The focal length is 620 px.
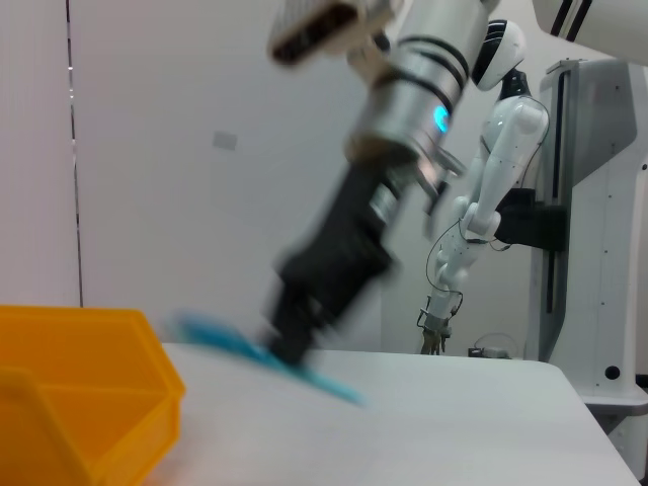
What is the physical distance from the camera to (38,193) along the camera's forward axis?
0.730 metres

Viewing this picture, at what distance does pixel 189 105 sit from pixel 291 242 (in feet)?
0.705

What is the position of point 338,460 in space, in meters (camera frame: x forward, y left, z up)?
(0.486, -0.017, -0.168)

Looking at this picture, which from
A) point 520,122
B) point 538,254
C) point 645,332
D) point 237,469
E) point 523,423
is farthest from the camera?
point 645,332

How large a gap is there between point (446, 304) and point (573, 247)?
16.36 inches

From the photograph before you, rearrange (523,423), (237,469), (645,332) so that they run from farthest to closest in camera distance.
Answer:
(645,332) → (523,423) → (237,469)

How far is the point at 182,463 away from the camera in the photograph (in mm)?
481

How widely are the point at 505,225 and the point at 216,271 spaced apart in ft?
4.335

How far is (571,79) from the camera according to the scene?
5.846ft

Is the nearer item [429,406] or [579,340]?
[429,406]

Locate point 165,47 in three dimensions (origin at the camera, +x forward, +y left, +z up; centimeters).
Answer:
(77.7, 19.0, 24.9)

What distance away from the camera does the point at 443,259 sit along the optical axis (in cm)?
191.7

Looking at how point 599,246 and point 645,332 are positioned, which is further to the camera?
point 645,332

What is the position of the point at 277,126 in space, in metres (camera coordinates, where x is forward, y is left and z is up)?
(0.775, 0.050, 0.151)

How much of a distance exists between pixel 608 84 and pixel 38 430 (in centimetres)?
181.8

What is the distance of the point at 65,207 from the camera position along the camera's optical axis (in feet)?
2.587

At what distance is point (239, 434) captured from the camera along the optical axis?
53.0 cm

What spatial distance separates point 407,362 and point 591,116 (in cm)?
137.0

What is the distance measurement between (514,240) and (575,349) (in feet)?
1.278

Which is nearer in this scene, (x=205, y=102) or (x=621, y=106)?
(x=205, y=102)

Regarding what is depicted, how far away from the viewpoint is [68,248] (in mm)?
799

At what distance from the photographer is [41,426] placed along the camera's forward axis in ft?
1.116

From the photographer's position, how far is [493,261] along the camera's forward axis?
235.7 cm
